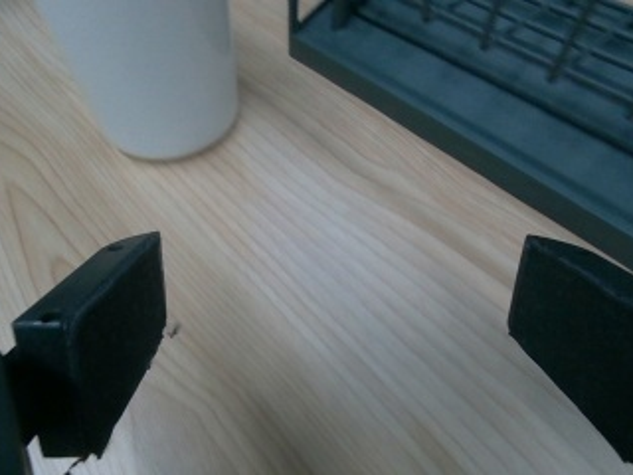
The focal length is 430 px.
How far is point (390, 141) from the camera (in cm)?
19.7
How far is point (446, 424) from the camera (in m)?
0.127
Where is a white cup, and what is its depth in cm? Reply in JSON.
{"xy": [147, 48], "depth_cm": 14.5}
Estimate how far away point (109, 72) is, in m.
0.151
